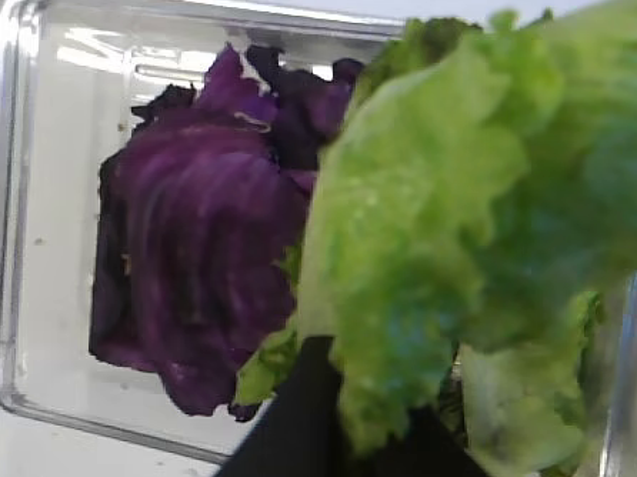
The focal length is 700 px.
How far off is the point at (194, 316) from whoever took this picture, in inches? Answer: The depth is 8.8 in.
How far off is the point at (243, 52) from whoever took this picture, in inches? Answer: The depth is 8.8 in.
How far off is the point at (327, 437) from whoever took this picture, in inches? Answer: The depth is 3.4 in.
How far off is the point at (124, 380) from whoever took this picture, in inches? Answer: The depth is 11.0 in.
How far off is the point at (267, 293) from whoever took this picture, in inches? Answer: The depth is 8.5 in.
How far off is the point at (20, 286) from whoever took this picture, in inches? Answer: The depth is 11.3 in.
